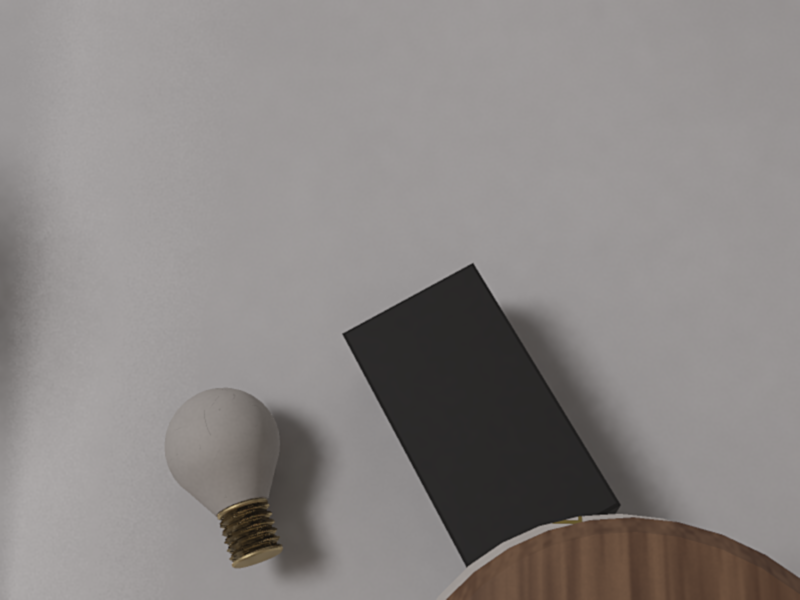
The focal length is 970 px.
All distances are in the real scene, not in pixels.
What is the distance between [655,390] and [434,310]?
0.189ft

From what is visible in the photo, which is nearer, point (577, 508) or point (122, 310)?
point (577, 508)

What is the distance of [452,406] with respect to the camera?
202mm

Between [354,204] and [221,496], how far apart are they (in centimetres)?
8.4

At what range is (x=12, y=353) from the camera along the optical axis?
0.822 feet

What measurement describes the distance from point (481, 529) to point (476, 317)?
1.75 inches

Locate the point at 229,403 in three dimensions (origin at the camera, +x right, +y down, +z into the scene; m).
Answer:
(-0.038, 0.023, 0.214)

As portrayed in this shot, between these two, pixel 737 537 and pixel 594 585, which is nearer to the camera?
pixel 594 585

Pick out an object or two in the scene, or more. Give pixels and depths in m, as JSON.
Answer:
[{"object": "bulb", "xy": [229, 467], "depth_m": 0.210}]

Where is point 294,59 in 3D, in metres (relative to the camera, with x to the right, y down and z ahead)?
(-0.029, -0.067, 0.270)

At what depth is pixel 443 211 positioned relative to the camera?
0.25 meters

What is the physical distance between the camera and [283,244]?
251 mm

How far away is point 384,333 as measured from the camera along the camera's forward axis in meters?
0.21

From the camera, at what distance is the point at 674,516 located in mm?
216

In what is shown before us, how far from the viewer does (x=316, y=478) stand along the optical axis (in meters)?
0.23

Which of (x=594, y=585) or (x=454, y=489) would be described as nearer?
(x=594, y=585)

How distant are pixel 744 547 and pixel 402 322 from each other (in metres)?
0.11

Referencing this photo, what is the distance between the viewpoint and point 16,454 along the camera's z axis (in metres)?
0.24
